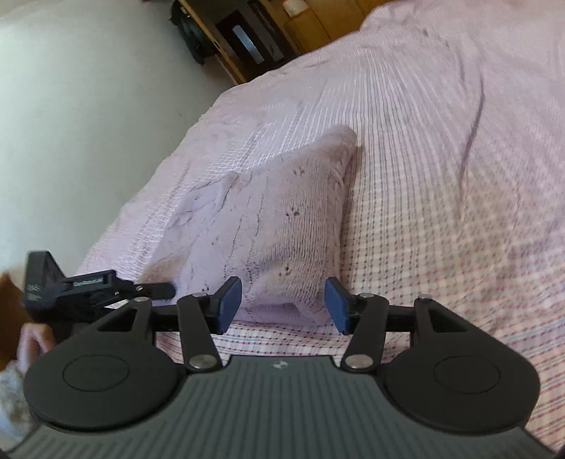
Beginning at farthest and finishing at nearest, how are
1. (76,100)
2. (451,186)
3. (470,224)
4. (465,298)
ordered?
(76,100)
(451,186)
(470,224)
(465,298)

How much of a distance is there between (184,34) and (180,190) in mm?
2796

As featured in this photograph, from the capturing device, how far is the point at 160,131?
2165 mm

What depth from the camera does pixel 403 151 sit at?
0.272 metres

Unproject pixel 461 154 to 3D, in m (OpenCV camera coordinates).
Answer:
(0.186, -0.072, 0.218)

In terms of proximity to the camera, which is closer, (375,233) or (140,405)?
(140,405)

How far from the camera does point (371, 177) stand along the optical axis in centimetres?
27.5

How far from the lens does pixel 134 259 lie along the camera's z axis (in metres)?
0.501

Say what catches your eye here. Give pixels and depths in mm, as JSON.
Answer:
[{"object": "pink checked sheet", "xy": [441, 230], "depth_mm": 187}, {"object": "white wall", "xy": [71, 123], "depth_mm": 1417}]

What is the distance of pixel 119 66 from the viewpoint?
1790mm

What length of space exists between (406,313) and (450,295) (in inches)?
3.83

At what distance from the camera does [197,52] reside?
244.1 cm

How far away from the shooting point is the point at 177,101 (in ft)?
7.760

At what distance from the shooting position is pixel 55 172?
51.48 inches

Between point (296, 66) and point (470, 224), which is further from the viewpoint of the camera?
point (296, 66)

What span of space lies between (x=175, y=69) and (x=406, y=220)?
10.012ft

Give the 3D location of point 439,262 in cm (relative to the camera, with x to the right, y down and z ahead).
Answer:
(12.0, 2.9, 17.1)

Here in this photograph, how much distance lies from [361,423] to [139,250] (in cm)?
57.9
